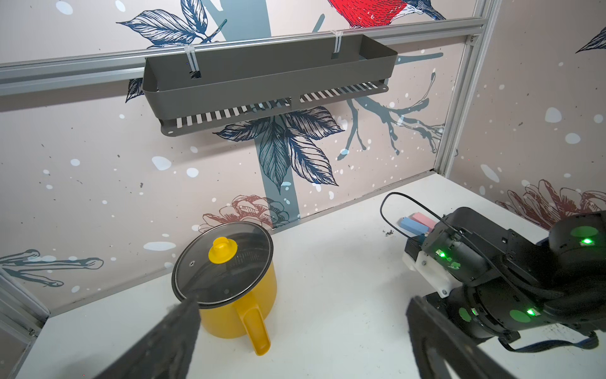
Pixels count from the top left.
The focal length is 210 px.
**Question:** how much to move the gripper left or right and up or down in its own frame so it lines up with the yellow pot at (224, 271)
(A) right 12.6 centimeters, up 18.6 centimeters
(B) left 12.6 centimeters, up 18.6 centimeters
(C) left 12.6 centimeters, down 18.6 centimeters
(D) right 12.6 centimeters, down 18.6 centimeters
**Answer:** C

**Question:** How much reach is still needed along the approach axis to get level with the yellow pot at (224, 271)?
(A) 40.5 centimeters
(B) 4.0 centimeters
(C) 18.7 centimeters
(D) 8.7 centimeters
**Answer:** C

